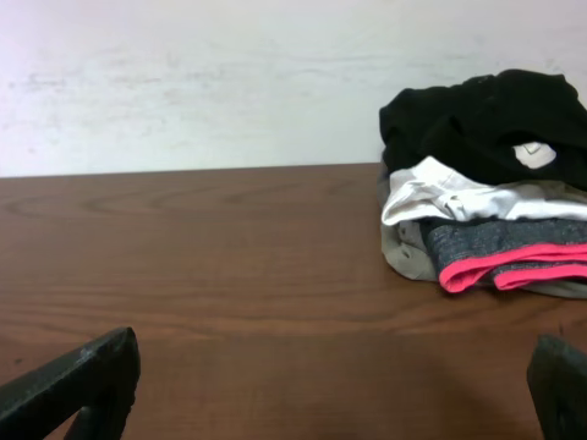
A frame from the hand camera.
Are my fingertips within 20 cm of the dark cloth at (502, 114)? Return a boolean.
false
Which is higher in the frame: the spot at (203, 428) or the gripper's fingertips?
the gripper's fingertips
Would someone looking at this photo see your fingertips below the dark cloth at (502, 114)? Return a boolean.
true
